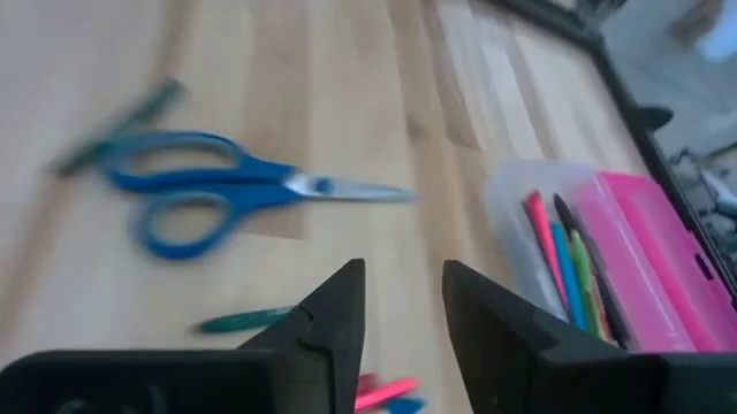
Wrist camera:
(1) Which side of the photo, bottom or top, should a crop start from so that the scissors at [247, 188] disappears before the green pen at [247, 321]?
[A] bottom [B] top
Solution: [B]
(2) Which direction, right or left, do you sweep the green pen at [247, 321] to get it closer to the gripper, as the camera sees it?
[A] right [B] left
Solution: [A]
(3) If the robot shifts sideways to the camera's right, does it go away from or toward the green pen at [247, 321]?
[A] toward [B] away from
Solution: [B]
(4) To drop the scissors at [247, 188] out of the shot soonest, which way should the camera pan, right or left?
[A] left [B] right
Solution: [B]
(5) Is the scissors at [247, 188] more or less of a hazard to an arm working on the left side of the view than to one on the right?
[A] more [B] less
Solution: [A]
